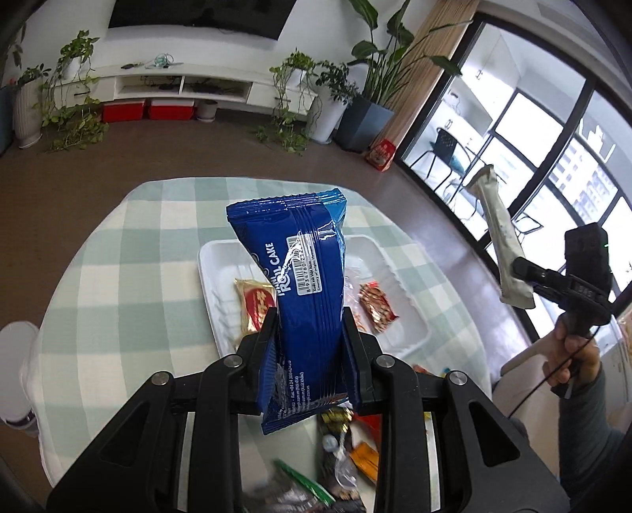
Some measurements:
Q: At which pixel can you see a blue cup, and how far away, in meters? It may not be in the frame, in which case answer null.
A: null
Q: At which pixel can you see the white tray, and how far away, in meters? It may not be in the frame, in which case answer null.
A: x=415, y=315, 0.34 m
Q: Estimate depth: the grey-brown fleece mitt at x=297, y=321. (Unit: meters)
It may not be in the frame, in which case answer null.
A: null
Q: Let me know the depth of the red wrapped snack at x=375, y=306. (Unit: meters)
It may not be in the frame, in which case answer null.
A: 0.34 m
Q: Is the blue roll cake pack less than 0.2 m from the camera? Yes or no? It may not be in the frame, in which case answer null.
A: yes
Q: The low white cabinet at x=177, y=87 — depth, in meters? It may not be in the frame, in which case answer null.
A: 1.27 m
Q: Please tell me the depth of the spot at pixel x=347, y=331 as seen from the camera. (Unit: meters)
A: 0.10 m
